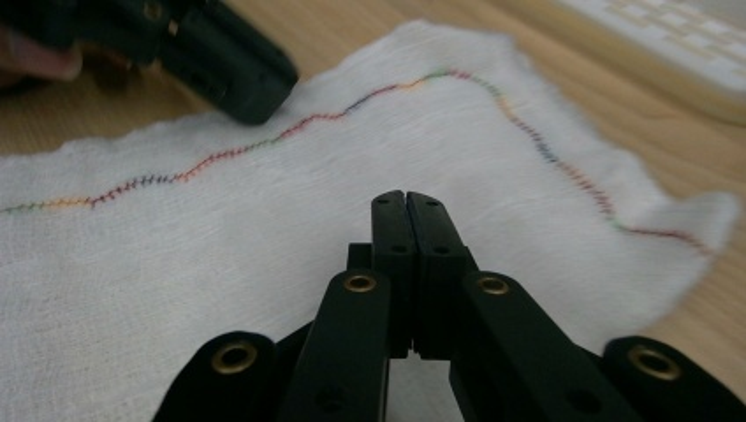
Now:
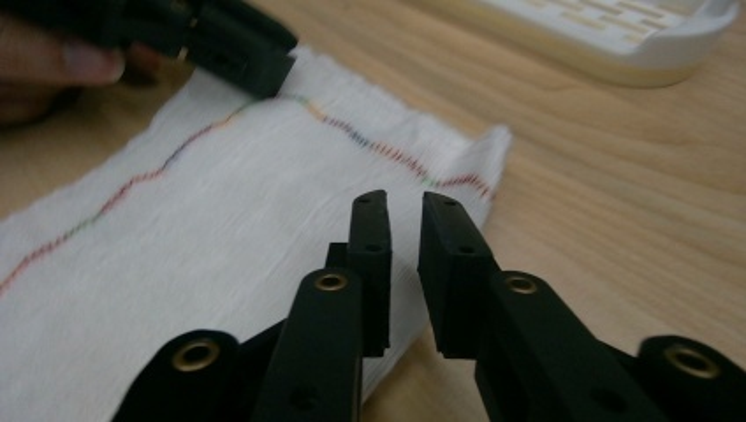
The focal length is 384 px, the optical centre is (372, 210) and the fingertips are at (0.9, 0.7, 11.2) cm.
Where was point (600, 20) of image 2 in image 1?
[708, 49]
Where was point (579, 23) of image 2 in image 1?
[686, 50]
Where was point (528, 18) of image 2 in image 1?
[633, 38]
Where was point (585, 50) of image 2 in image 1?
[691, 80]
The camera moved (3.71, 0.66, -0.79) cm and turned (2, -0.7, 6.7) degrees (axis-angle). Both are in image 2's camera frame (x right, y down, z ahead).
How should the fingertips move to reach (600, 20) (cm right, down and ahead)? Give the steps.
In image 1: (708, 49)
Lens distortion: small
Corrected for the turn = (708, 49) rotated by (-2, 0.7, -6.7) degrees = (691, 25)
Disparity in x = 691 - 600 = 91 px
Pixels from centre = 691 - 372 = 319 px
Depth = (focal length × move right - pixels from centre × move ahead) / disparity = (384 × 3.71 - 319 × (-0.79)) / 91 = (1424.64 - (-252.01)) / 91 = 1676.65 / 91 = 18.4 cm
Right of the camera ≈ 11.1 cm
Down from the camera ≈ -9.2 cm
From the fingertips = (right, down, depth) - fingertips = (11.1, -9.2, 18.4) - (0.9, 0.7, 11.2) = (10.2, -9.9, 7.2) cm
Between the fingers? no
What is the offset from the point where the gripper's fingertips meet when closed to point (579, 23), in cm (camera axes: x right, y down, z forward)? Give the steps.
In image 1: (686, 50)
Lens distortion: small
Corrected for the turn = (686, 50) rotated by (-2, 0.7, -6.7) degrees = (669, 29)
Disparity in x = 669 - 579 = 90 px
Pixels from centre = 669 - 372 = 297 px
Depth = (focal length × move right - pixels from centre × move ahead) / disparity = (384 × 3.71 - 297 × (-0.79)) / 90 = (1424.64 - (-234.63)) / 90 = 1659.27 / 90 = 18.4 cm
Right of the camera ≈ 10.1 cm
Down from the camera ≈ -9.1 cm
From the fingertips = (right, down, depth) - fingertips = (10.1, -9.1, 18.4) - (0.9, 0.7, 11.2) = (9.2, -9.8, 7.2) cm
Between the fingers? no
